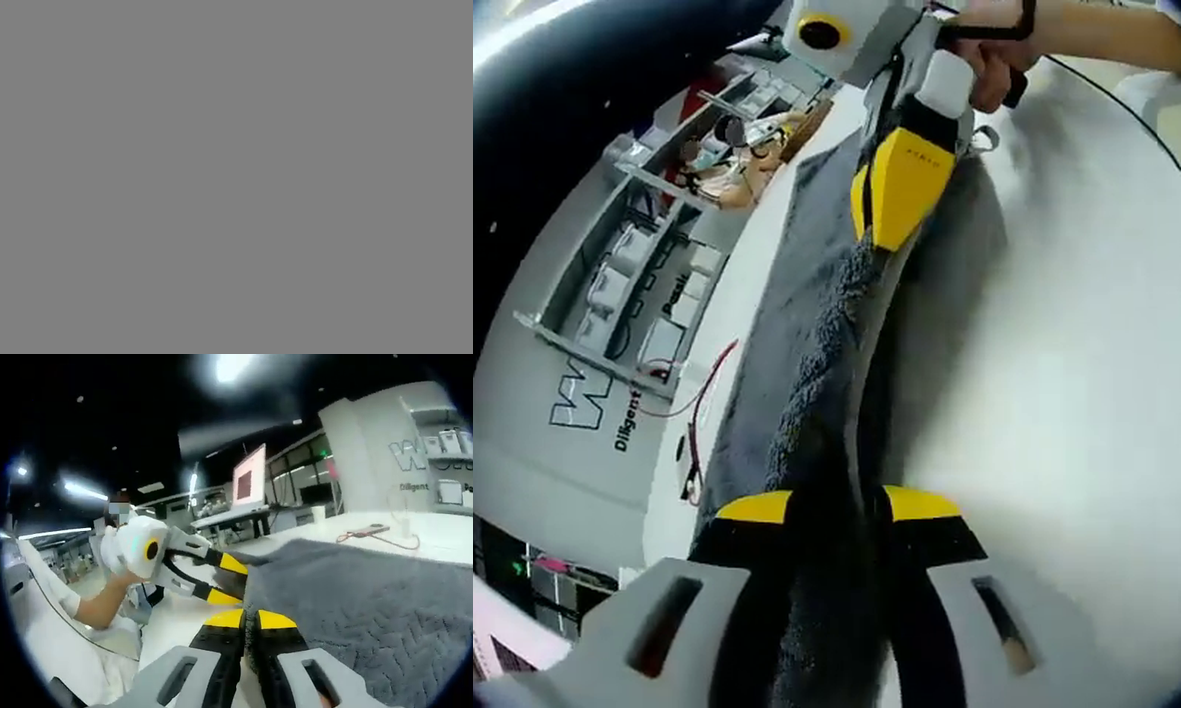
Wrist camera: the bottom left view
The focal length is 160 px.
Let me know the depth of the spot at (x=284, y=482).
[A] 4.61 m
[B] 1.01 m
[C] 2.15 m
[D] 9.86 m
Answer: A
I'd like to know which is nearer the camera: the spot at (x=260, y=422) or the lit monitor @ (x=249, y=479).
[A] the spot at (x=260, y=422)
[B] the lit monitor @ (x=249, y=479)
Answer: A
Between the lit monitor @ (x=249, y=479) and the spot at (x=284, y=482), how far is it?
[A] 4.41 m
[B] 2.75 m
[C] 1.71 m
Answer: A
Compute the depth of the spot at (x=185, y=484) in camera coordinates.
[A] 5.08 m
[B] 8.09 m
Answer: A
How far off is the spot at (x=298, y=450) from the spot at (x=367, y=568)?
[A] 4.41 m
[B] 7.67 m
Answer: A
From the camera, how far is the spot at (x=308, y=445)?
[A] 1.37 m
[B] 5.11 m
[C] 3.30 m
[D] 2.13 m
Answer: C
